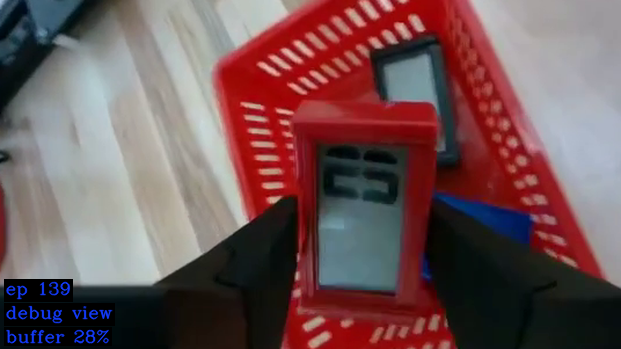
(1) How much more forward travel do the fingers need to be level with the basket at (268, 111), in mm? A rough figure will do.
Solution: 92 mm ahead.
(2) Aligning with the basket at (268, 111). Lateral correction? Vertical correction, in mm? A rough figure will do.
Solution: Move 41 mm left and 5 mm up to align with the basket at (268, 111).
